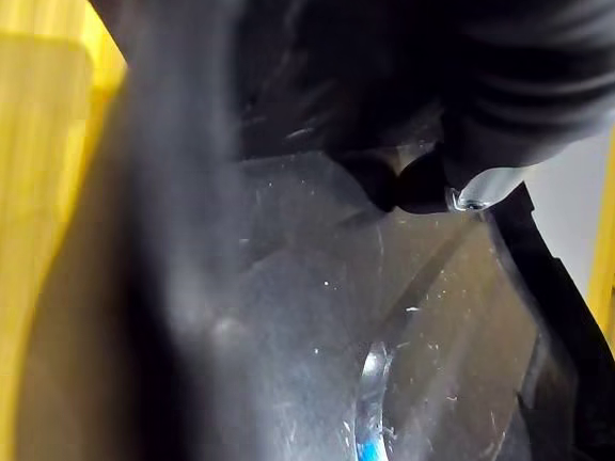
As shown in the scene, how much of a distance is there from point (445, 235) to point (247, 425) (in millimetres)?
105

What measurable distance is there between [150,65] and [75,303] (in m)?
0.054

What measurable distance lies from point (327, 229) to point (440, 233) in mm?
60

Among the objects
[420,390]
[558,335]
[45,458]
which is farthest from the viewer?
[558,335]

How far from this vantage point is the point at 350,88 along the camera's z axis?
69mm

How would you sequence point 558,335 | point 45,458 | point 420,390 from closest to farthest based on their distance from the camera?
1. point 45,458
2. point 420,390
3. point 558,335

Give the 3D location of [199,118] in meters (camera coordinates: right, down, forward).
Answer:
(-0.024, -0.024, 0.071)

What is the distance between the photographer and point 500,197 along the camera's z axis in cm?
7.8

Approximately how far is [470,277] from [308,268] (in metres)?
0.087

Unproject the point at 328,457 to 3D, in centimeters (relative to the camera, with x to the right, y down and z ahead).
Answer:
(0.6, 6.4, 9.0)

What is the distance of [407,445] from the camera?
10.5 centimetres

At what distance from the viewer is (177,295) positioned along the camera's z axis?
0.077 m

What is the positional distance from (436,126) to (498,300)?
111 millimetres

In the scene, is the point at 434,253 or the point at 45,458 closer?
the point at 45,458

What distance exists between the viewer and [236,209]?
8.5 cm

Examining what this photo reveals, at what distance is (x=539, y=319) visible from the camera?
0.167 meters

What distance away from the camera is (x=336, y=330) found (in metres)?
0.101

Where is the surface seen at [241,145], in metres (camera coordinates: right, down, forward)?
(-0.017, -0.021, 0.082)

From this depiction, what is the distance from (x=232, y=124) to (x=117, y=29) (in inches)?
1.04

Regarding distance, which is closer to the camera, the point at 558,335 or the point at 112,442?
the point at 112,442

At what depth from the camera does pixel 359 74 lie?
64 mm

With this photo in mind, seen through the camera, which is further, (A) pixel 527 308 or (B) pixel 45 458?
(A) pixel 527 308

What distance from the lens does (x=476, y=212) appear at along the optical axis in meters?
0.152
